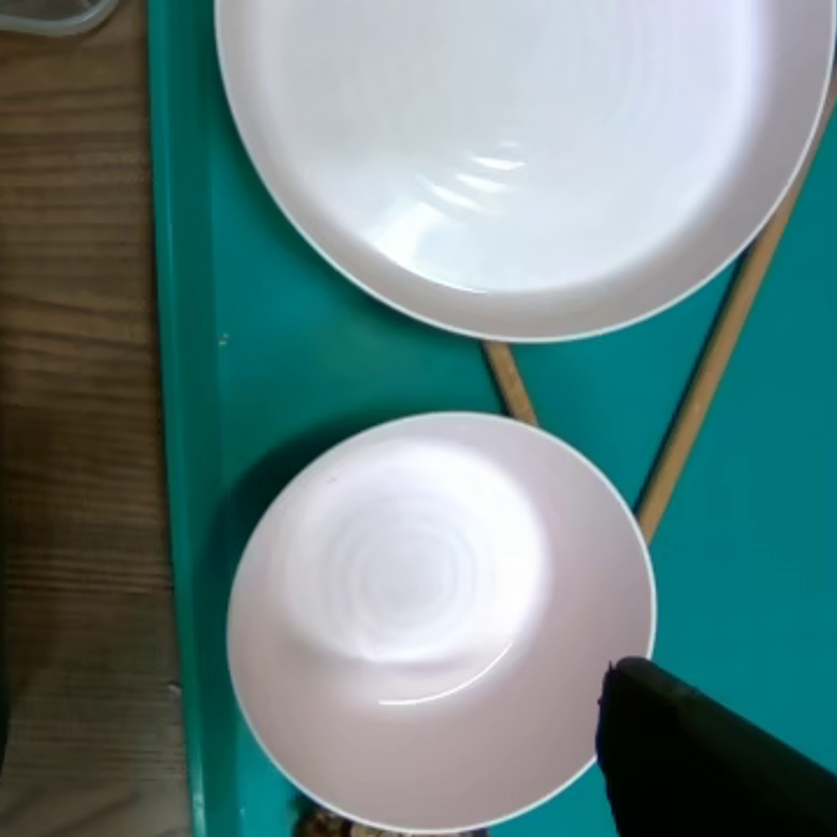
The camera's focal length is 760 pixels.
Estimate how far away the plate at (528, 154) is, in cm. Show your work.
Physical size ~ 16.7 cm
Edge pixels: (259, 170), (796, 170)
Size in pixels = 796 - 259 = 537 px
Distance from the camera = focal length * physical size / size in pixels = 760 * 16.7 / 537 = 23.6 cm
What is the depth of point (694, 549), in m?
0.27
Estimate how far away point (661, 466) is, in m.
0.26
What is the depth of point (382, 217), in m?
0.23
